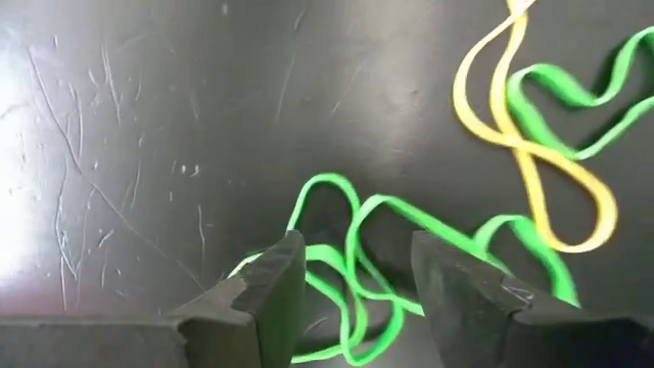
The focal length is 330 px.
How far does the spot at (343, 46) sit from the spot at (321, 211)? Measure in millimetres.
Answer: 64 millimetres
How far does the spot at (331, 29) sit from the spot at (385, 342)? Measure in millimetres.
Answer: 122 millimetres
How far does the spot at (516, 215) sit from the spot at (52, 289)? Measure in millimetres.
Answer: 189 millimetres
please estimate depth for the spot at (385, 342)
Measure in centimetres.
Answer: 12.6 centimetres
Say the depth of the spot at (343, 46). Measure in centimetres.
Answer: 12.6 centimetres
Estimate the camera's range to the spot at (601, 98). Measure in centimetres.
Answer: 12.1 centimetres
